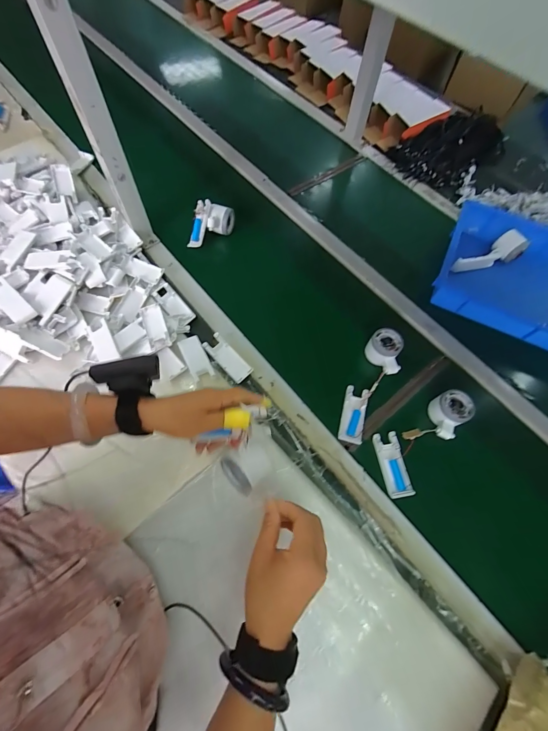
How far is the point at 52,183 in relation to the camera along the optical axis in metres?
0.71

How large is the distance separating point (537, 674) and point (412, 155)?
109.9 centimetres

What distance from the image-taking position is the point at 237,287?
0.80 m

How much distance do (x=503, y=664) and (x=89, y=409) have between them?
0.63 metres

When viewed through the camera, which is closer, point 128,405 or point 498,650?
point 128,405

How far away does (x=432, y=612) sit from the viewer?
0.45 m

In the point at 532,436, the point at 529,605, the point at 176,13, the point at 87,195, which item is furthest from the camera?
the point at 176,13

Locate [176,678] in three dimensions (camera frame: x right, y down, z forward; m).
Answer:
(-0.124, 0.400, 0.400)

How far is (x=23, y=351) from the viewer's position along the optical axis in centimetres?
55.9

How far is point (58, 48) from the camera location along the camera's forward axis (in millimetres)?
422

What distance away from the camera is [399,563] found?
46.8 centimetres

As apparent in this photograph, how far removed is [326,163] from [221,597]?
3.757 feet

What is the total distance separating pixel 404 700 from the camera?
1.348ft

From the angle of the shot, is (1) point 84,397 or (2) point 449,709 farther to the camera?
(2) point 449,709

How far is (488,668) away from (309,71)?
4.896ft

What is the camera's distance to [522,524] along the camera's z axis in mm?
554

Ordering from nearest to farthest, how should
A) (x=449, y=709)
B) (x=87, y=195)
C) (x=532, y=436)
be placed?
(x=449, y=709), (x=532, y=436), (x=87, y=195)

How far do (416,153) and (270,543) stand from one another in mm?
1055

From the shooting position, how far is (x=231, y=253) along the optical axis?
0.77 meters

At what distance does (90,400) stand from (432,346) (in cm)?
61.7

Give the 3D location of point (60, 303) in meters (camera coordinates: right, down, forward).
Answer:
(-0.406, -0.118, 0.596)

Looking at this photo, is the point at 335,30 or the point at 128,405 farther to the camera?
the point at 335,30

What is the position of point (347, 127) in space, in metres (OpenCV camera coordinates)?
(0.217, -0.703, 0.923)
